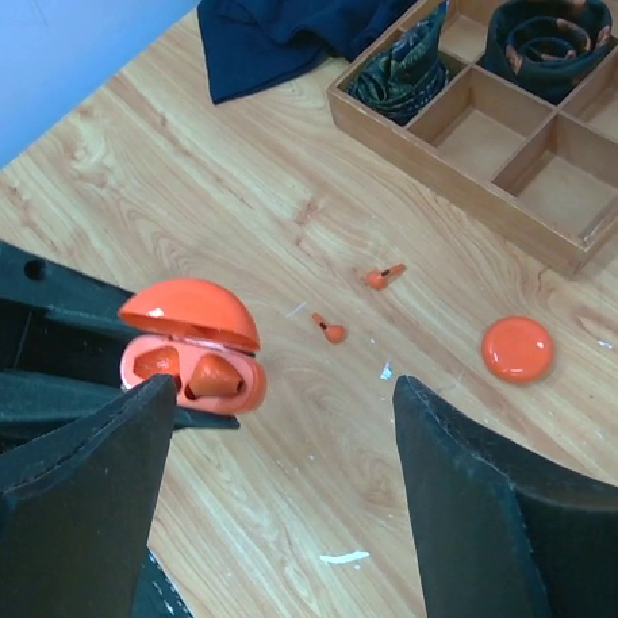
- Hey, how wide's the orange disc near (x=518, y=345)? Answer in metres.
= 0.048
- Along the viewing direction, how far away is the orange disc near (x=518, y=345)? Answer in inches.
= 14.8
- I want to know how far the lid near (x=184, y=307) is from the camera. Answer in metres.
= 0.160
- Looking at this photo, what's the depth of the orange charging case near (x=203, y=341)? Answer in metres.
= 0.171
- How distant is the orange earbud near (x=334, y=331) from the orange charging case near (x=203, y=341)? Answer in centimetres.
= 25.8
